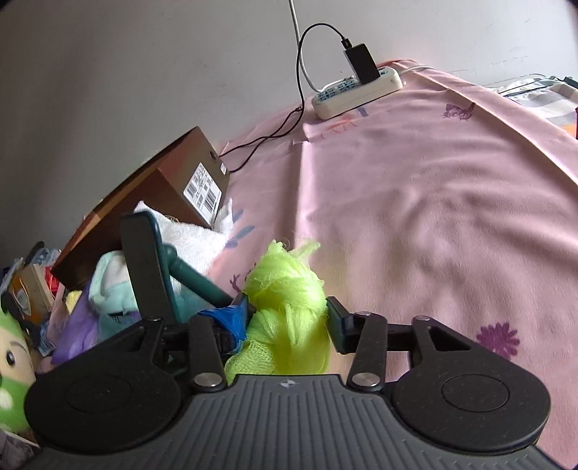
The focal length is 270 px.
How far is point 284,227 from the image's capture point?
27.1cm

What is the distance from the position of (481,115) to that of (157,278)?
0.348 m

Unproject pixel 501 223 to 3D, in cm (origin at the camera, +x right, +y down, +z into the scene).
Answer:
(14.6, -0.8, 14.2)

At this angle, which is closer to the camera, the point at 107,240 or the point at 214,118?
the point at 107,240

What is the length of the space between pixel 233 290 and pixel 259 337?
4.94 inches

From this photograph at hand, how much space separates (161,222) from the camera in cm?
27.2

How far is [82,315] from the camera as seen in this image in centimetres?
23.5

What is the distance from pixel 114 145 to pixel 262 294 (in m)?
0.820

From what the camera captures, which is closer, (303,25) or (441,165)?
(441,165)

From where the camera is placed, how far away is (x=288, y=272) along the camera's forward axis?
0.444ft

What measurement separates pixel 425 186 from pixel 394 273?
0.298 feet

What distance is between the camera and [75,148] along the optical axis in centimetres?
66.4

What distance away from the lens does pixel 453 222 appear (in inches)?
6.59

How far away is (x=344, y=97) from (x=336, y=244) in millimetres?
318

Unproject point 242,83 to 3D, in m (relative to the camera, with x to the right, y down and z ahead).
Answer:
(-0.116, -0.382, 0.596)

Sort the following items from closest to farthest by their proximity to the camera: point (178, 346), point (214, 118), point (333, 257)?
point (178, 346)
point (333, 257)
point (214, 118)

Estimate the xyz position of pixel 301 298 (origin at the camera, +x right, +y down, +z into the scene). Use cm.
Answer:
(0.6, 2.9, 12.4)

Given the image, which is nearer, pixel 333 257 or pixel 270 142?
pixel 333 257

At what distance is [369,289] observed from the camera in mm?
170

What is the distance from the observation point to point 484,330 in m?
0.108

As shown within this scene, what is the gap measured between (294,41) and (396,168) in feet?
1.642

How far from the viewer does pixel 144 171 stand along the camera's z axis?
45.9cm

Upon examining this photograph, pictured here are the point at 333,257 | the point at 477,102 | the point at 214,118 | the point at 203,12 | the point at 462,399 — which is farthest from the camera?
the point at 214,118
